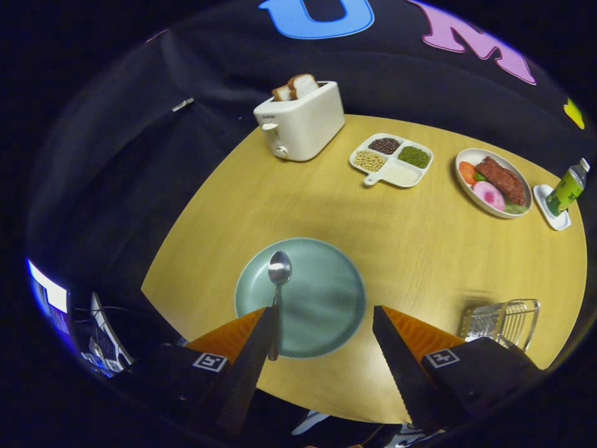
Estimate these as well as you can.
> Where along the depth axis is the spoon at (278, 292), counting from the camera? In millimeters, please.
about 297 millimeters
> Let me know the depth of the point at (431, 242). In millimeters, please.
about 272 millimeters
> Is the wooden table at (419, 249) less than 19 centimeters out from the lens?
no
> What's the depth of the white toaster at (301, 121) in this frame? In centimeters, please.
about 35 centimeters
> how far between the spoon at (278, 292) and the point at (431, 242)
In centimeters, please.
about 26 centimeters
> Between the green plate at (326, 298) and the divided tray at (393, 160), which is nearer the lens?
the green plate
